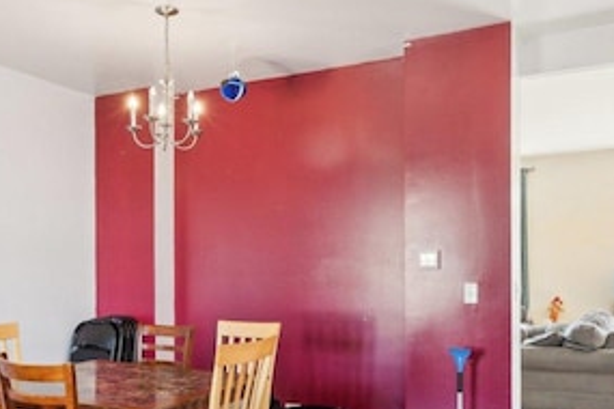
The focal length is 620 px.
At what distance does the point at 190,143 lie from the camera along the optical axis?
187 inches

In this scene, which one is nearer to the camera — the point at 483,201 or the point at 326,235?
the point at 483,201

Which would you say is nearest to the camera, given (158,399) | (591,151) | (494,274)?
(158,399)

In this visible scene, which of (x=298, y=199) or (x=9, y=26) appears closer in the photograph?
(x=9, y=26)

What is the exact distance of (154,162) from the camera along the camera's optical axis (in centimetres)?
486

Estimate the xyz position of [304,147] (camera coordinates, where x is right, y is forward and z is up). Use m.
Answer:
(-0.02, 4.40, 0.38)

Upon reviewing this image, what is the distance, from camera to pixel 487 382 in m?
3.49

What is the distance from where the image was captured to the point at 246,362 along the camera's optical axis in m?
2.55

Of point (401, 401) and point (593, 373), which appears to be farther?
point (593, 373)

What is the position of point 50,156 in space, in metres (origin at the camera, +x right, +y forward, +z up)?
(-1.91, 4.59, 0.35)

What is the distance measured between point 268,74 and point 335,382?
2205mm

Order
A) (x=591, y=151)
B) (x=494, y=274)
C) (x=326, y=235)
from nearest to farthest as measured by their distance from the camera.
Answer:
(x=494, y=274)
(x=326, y=235)
(x=591, y=151)

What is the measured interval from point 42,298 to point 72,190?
0.87 meters

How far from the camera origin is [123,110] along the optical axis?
4.97m

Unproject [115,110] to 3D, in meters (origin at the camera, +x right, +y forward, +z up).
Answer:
(-1.54, 4.98, 0.73)

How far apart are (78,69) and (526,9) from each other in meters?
2.89

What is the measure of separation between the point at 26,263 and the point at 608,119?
5458mm

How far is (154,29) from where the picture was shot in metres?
3.64

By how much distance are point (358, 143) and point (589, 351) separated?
2.66 metres

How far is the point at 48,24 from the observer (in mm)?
3541

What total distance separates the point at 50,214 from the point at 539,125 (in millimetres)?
4801

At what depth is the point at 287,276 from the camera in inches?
173

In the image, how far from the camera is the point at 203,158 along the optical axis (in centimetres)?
475
